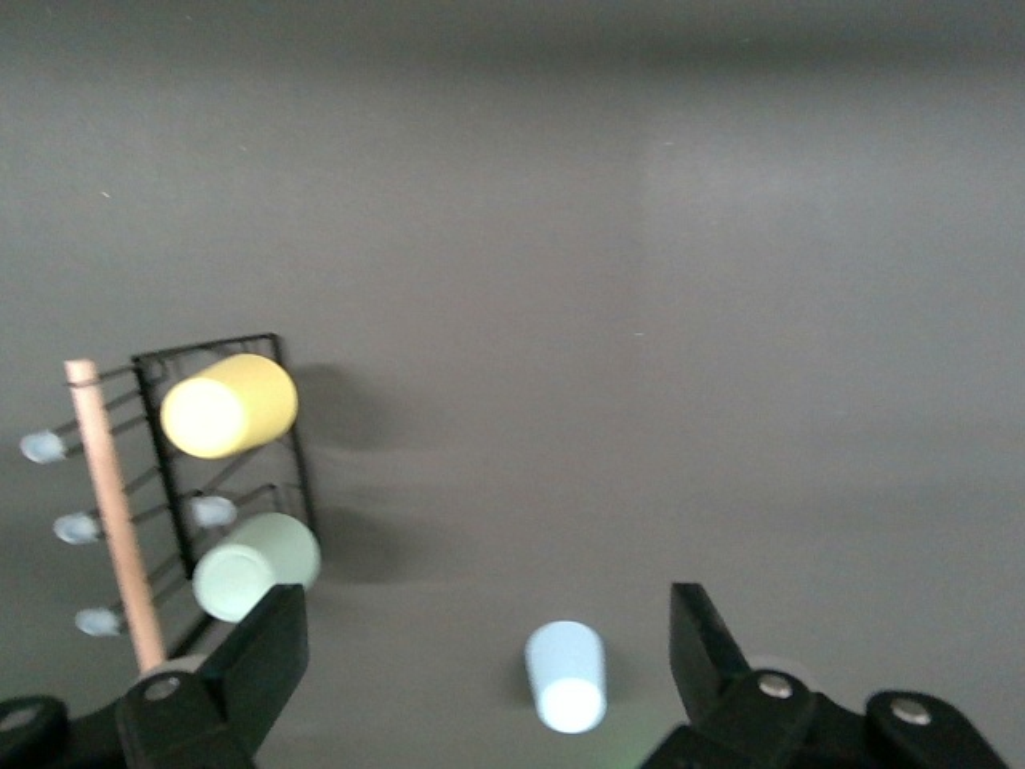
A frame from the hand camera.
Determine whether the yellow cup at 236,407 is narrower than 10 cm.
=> Yes
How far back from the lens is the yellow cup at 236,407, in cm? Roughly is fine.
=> About 45 cm
